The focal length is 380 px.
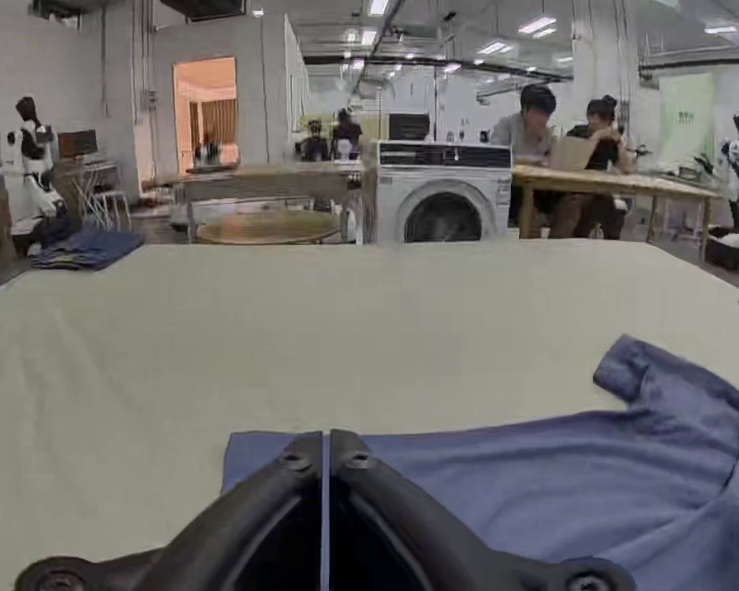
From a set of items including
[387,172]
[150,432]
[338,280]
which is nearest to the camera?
[150,432]

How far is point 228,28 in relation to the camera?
480.6cm

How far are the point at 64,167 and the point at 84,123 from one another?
1.307 metres

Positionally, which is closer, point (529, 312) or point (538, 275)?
point (529, 312)

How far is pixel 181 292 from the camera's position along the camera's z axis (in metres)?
0.674

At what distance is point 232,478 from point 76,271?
2.501 feet

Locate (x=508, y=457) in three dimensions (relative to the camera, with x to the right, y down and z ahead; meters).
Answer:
(0.139, 0.159, 0.335)

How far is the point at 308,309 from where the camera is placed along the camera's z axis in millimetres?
632

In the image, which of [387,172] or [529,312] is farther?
[387,172]

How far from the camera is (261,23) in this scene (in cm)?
489.1

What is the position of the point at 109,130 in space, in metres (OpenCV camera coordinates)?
(-3.988, -2.548, 4.488)

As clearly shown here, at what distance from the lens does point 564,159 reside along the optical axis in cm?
182.5

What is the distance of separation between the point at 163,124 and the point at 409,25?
579.5cm

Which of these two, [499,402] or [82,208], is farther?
[82,208]

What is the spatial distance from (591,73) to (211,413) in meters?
7.362

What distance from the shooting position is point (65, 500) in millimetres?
228

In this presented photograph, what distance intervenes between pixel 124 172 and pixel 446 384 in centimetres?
615.8

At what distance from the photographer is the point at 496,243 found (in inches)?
42.56

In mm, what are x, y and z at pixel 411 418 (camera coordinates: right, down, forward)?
(47, 133, 393)

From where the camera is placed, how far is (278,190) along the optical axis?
152.3cm

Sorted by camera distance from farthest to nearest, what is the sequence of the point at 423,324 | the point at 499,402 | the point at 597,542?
the point at 423,324 → the point at 499,402 → the point at 597,542

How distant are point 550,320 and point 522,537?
43.2 cm

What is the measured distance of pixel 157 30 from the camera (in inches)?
178.63
